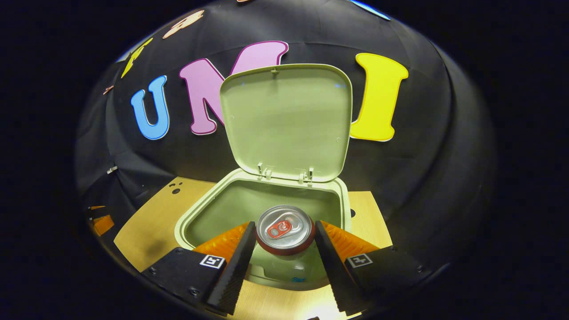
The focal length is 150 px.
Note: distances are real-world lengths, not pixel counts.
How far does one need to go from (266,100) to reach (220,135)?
29.7cm

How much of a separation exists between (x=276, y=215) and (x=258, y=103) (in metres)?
0.164

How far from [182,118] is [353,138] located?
21.85 inches

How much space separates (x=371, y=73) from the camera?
22.3cm

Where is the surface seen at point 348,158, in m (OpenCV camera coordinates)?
(0.193, -0.024, 0.407)

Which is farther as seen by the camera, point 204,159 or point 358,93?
point 204,159

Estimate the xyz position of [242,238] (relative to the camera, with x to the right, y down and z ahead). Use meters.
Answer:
(-0.037, 0.072, 0.105)

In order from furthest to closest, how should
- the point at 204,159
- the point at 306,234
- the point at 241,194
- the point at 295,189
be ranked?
the point at 204,159, the point at 241,194, the point at 295,189, the point at 306,234

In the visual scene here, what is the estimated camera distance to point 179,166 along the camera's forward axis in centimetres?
57.1

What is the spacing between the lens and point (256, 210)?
0.314 meters

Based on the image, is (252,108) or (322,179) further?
(322,179)

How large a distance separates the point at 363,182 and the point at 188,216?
533 mm

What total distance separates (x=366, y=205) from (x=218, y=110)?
24.75 inches

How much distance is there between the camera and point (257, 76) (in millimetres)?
154

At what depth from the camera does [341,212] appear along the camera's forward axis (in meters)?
0.154

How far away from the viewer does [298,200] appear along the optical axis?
27.7 cm

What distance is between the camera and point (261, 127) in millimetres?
202

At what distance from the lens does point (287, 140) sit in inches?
8.00

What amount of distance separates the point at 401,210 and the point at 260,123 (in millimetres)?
727

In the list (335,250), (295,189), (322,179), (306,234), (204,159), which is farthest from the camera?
(204,159)

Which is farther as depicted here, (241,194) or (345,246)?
(241,194)

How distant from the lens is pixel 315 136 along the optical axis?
18.7 cm

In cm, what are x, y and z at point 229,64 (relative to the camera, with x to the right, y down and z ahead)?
(-14.6, -29.9, 25.7)
